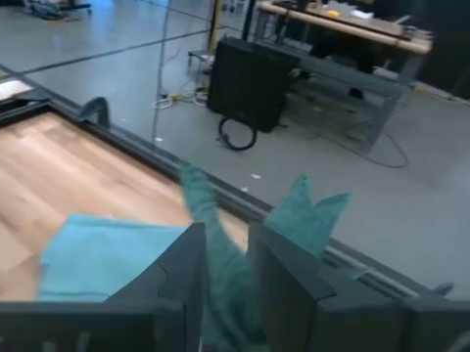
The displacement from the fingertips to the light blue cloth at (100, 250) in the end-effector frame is 14.8 cm to the left, 19.0 cm down and 27.2 cm forward.
